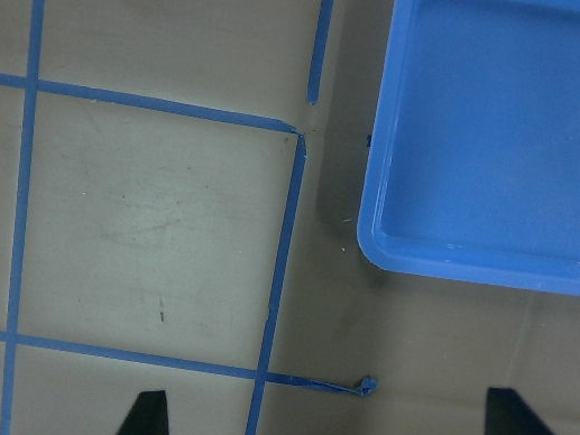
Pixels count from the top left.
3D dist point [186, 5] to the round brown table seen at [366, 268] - Not in the image
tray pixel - [522, 139]
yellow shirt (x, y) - Not visible
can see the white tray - False
